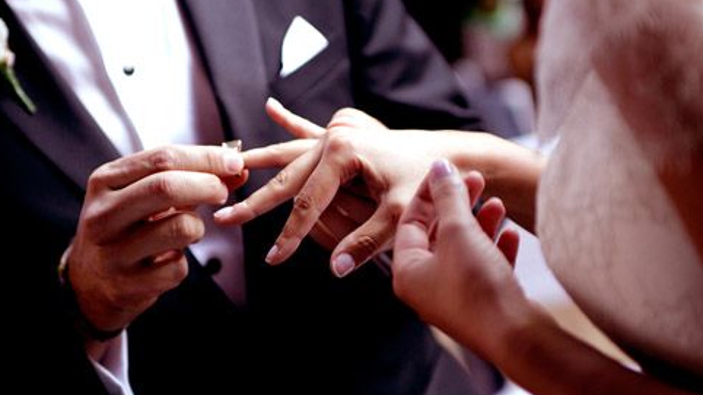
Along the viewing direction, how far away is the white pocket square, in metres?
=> 1.2 m
